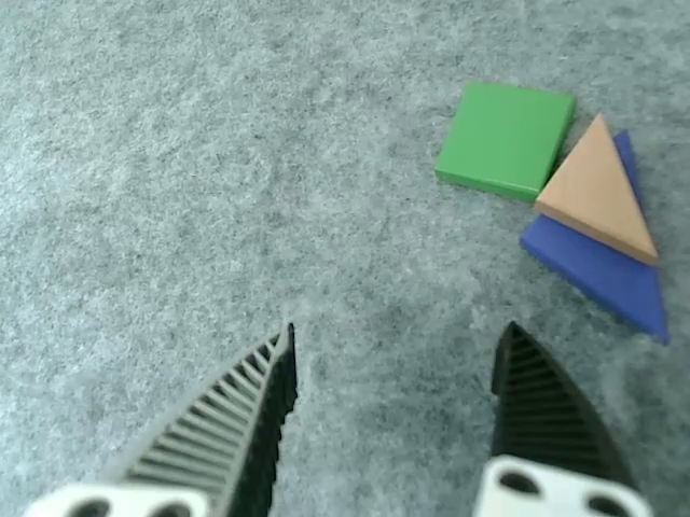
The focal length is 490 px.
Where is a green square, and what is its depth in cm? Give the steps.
Location: (509, 129)
Opposite edges: (452, 124), (557, 150)
Size in pixels = √((557 - 452)² + (150 - 124)²) = 108 px
Actual size ≈ 3.5 cm
Distance = focal length · actual size / size in pixels = 490 · 3.5 / 108 = 15.9 cm
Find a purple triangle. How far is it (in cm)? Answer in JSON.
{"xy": [623, 284], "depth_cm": 13.8}
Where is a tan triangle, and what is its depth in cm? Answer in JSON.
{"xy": [588, 196], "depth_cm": 14.2}
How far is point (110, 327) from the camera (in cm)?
19.4
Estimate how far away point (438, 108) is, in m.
0.183
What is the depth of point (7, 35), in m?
0.282
